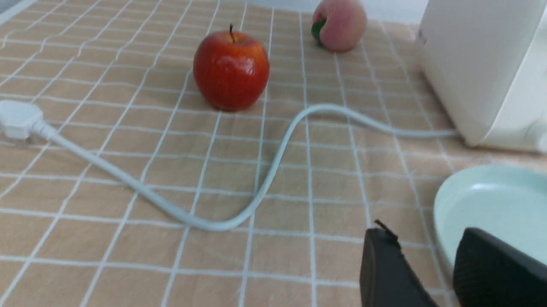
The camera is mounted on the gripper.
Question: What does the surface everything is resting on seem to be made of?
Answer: It seems to be made of tiles with pale grout lines between them.

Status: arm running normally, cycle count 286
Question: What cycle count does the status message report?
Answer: 286 cycles

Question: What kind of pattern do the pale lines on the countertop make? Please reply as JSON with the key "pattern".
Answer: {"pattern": "grid"}

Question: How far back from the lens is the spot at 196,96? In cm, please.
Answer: It's 42.9 cm away.

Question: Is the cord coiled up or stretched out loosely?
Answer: The cord is stretched out loosely in a curve.

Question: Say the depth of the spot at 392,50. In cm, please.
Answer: 60.7 cm from the camera.

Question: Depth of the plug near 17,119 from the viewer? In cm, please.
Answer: About 32.5 cm.

